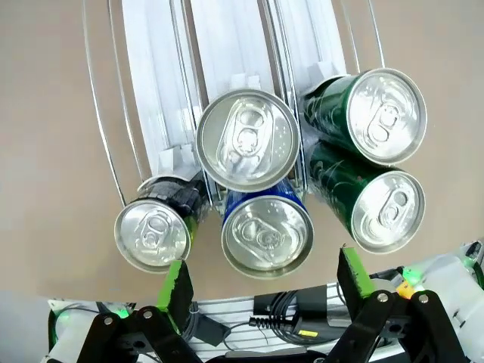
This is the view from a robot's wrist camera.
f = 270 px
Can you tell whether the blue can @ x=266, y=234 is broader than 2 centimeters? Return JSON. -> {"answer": true}
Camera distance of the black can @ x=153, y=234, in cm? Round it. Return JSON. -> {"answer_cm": 16}
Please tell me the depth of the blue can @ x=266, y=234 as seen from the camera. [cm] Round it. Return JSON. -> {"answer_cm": 15}
